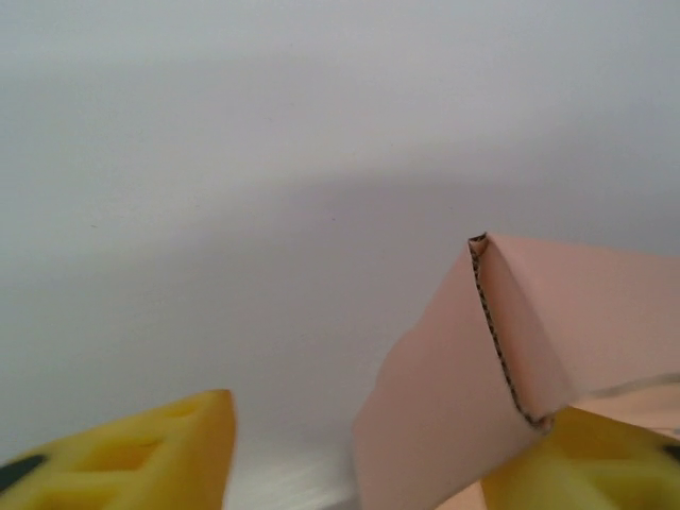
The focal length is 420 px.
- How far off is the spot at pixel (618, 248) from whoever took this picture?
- Roughly 23.0 centimeters
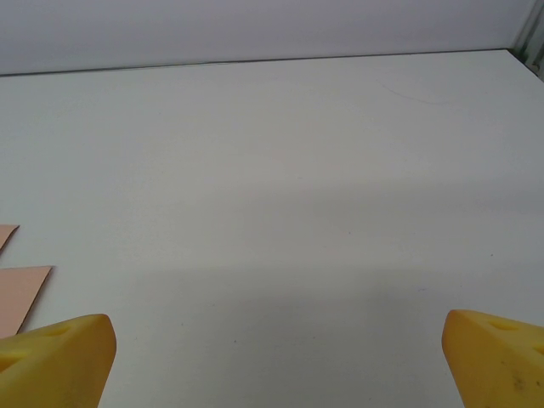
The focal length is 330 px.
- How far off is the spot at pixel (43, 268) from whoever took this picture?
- Roughly 21.8 centimeters
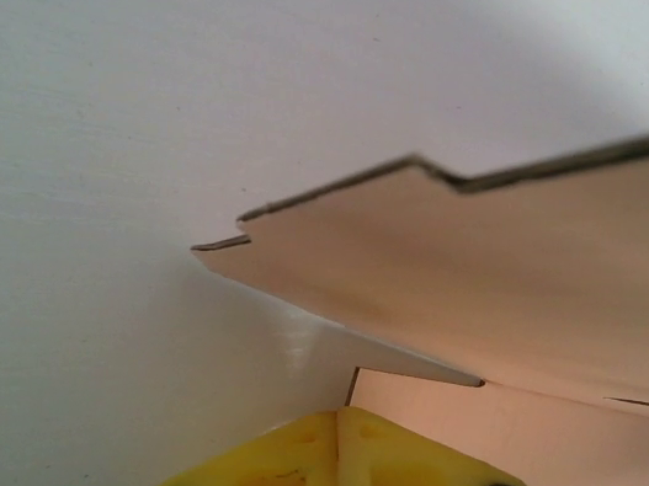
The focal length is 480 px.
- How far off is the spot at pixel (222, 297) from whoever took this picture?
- Roughly 9.1 centimeters
